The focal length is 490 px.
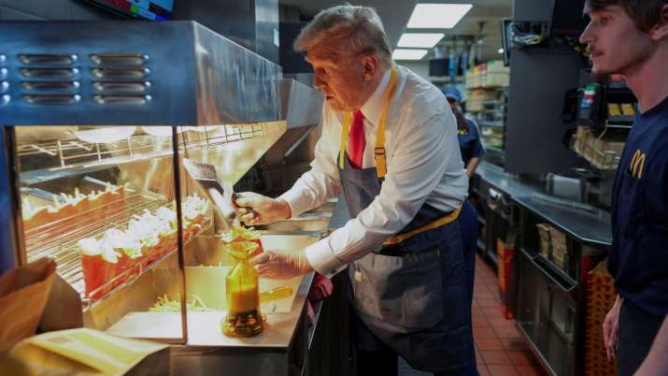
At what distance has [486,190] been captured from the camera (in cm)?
548

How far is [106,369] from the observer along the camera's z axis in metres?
0.77

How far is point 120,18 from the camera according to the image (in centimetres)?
161

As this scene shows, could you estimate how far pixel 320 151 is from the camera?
6.61ft

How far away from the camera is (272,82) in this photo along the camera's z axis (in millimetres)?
1471

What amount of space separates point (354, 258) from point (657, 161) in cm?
88

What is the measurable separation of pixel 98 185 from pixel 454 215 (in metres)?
1.17

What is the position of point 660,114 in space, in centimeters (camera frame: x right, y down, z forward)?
(89, -20, 133)

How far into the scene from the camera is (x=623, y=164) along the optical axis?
146 cm

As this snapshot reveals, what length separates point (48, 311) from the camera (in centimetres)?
88

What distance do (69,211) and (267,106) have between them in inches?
22.9

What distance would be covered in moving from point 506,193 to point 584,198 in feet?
2.31

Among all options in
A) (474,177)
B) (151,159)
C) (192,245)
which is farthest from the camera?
(474,177)

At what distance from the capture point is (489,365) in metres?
3.29

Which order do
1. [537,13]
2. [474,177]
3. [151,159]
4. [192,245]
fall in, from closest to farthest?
[151,159]
[192,245]
[537,13]
[474,177]

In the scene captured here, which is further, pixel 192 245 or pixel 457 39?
pixel 457 39

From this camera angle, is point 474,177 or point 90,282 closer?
point 90,282

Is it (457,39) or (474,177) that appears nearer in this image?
(474,177)

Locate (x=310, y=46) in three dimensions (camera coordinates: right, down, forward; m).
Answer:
(-0.07, -0.43, 1.49)

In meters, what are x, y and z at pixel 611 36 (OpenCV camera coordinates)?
(0.74, -0.40, 1.29)

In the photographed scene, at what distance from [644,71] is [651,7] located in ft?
0.60

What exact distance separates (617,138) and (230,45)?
8.93 feet

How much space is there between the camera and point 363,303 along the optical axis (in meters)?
1.79
